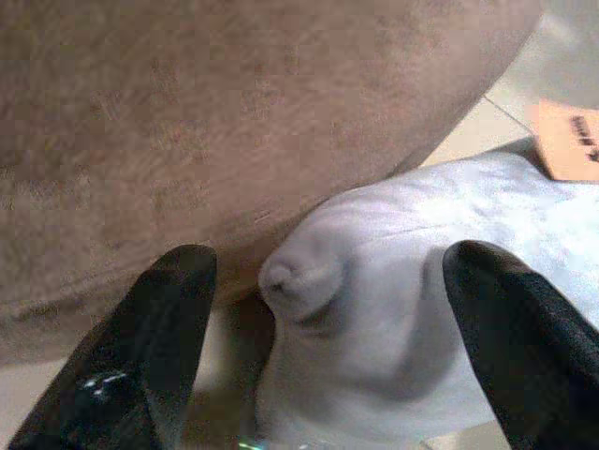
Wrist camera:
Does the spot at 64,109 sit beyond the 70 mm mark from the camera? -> yes
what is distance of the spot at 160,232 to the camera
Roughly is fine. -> 138 mm
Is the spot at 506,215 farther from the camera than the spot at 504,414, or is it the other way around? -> the spot at 506,215
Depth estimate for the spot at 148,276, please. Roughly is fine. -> 79 mm
